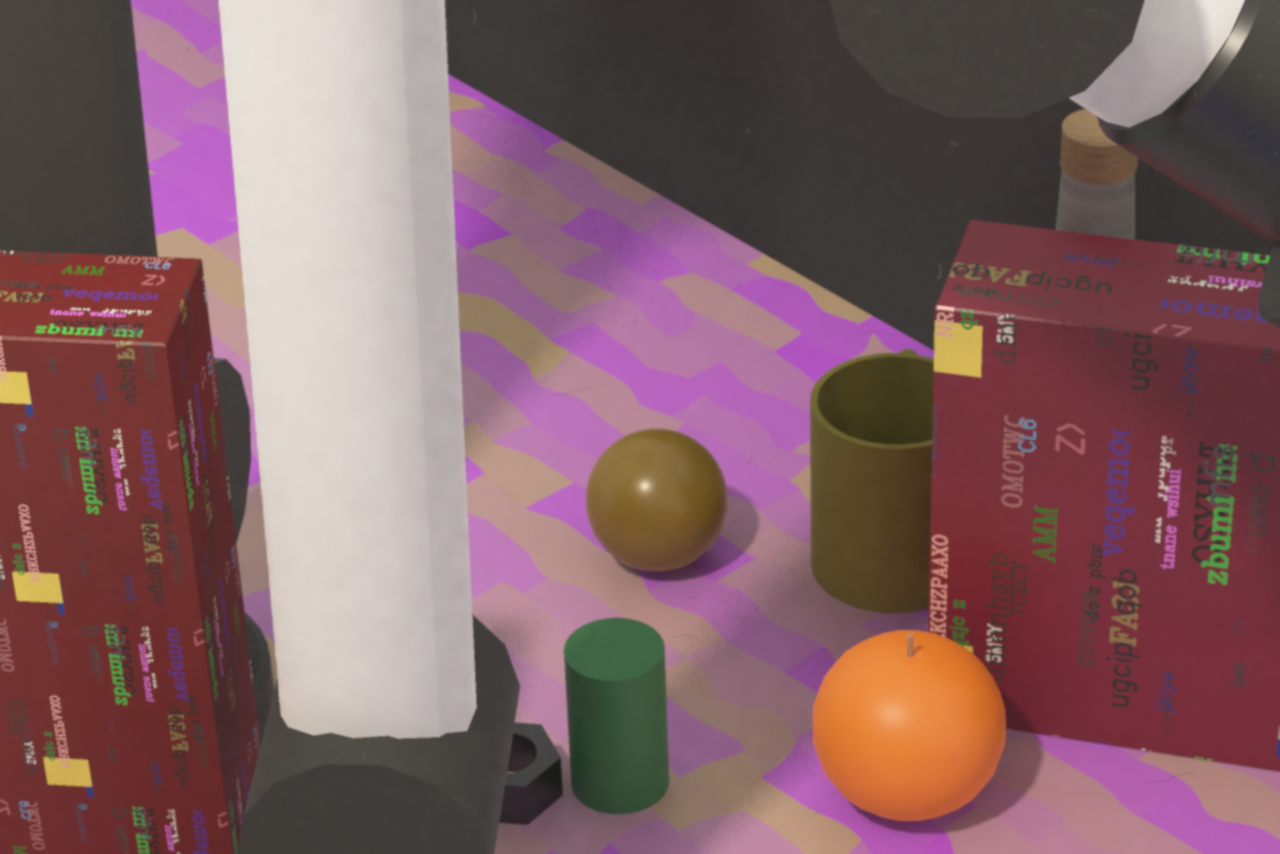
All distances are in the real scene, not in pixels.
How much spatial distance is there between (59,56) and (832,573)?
0.43m

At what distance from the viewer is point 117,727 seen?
1.25 meters

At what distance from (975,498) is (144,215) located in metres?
0.34

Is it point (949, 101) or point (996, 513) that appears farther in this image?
point (996, 513)

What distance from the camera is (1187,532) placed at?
1344 mm

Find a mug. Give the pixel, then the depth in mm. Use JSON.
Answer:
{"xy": [873, 481], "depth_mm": 1452}

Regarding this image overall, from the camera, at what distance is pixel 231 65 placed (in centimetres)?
104.0

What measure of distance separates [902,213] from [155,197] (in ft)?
1.26

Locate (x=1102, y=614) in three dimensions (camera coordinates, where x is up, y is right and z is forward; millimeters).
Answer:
(-74, 183, 1377)

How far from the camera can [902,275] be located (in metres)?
1.74

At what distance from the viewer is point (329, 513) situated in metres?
1.12

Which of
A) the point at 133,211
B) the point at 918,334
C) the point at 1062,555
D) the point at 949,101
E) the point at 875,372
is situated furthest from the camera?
the point at 918,334

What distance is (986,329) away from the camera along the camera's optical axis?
131.7cm

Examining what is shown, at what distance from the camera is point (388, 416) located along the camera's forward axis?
109.6 cm

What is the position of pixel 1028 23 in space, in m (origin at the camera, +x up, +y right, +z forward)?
(0.109, 0.105, 0.946)

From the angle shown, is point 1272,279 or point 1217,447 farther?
point 1217,447

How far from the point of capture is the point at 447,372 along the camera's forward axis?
110.6cm

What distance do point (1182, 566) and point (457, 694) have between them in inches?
12.81

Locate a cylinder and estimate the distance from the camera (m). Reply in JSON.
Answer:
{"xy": [617, 715], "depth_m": 1.360}
